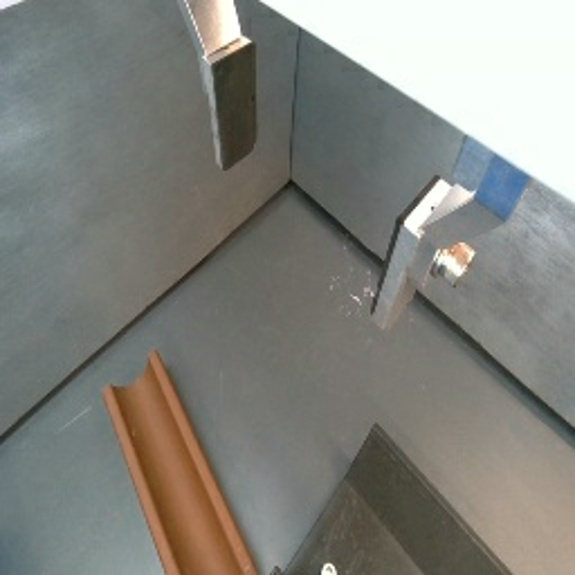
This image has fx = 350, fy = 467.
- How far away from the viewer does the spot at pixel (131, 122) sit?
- It's roughly 317 mm from the lens.
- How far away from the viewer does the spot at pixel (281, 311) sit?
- It's roughly 338 mm from the lens.
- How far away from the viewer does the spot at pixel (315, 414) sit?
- It's roughly 292 mm from the lens.
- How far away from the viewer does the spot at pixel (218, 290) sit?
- It's roughly 350 mm from the lens.
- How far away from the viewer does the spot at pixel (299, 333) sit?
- It's roughly 328 mm from the lens.
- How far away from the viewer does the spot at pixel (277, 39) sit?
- It's roughly 389 mm from the lens.
